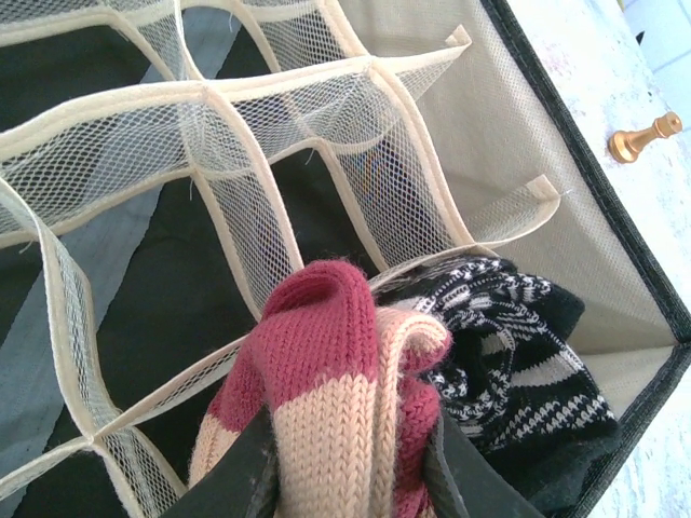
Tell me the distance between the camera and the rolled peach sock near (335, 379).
6.4 cm
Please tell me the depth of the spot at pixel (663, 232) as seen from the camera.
35.9 cm
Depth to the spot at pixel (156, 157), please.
16.8 cm
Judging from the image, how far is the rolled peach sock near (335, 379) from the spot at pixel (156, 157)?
14.1 cm
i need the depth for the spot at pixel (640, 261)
16.5 cm
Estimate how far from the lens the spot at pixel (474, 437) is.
14.0 cm
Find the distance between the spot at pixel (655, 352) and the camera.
16.9 cm
